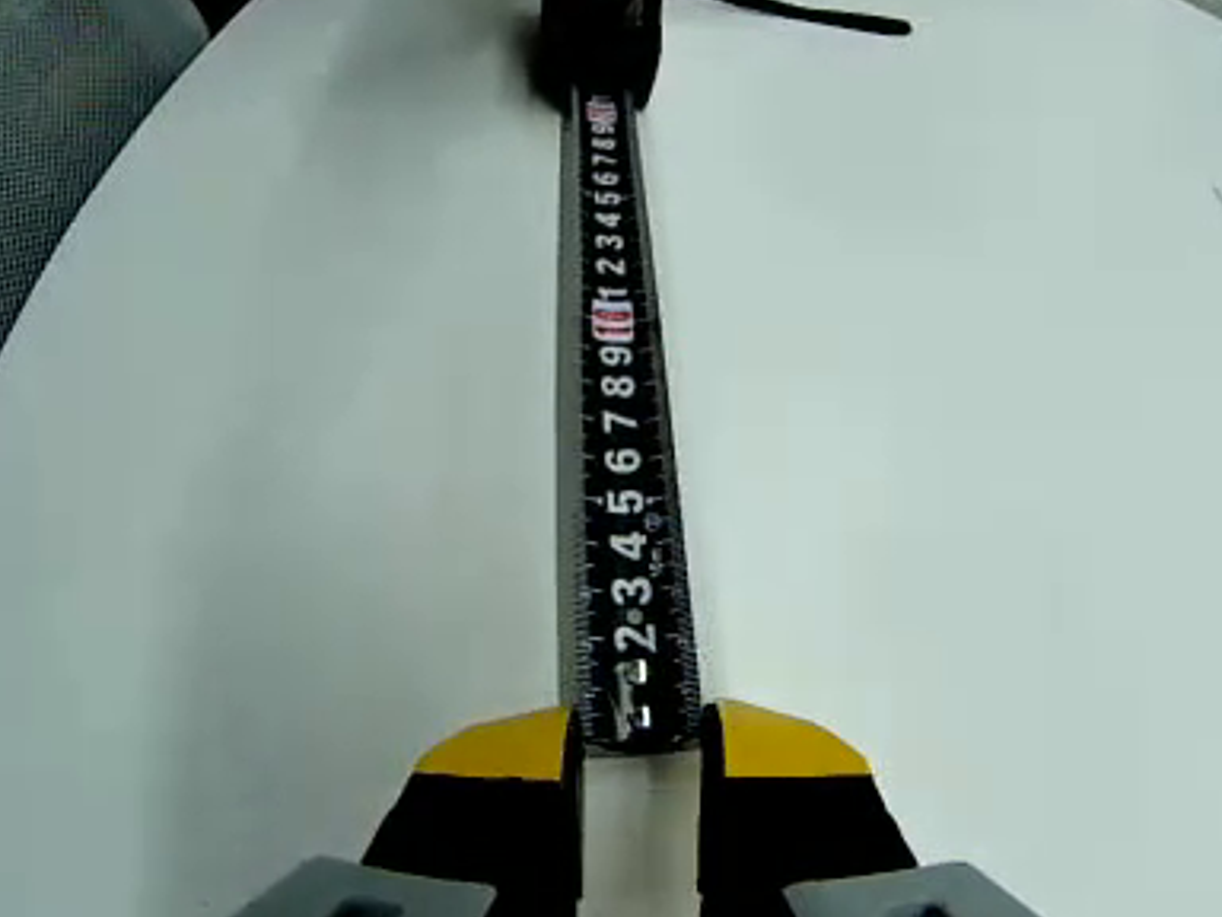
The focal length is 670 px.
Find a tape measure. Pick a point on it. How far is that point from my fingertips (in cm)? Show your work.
Where the fingertips would meet: at (667, 687), depth ≈ 12.5 cm
Tape measure: at (631, 609), depth ≈ 13.3 cm
Ahead = object depth - fingertip depth = 13.3 - 12.5 = 0.8 cm
Right of the fingertips ≈ -0.7 cm
Down from the fingertips ≈ -1.4 cm
Straight-line distance = √(ahead² + right² + down²) = √(0.8² + (-0.7)² + (-1.4)²) = 1.8 cm
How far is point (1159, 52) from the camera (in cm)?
38.4
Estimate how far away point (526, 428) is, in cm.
17.0
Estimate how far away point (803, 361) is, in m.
0.186
